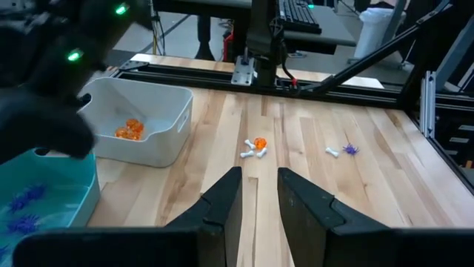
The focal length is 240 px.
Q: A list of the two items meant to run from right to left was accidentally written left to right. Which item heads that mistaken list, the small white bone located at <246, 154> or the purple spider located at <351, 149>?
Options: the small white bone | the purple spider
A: the small white bone
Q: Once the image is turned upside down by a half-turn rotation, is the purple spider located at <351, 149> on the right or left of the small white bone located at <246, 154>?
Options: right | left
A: left
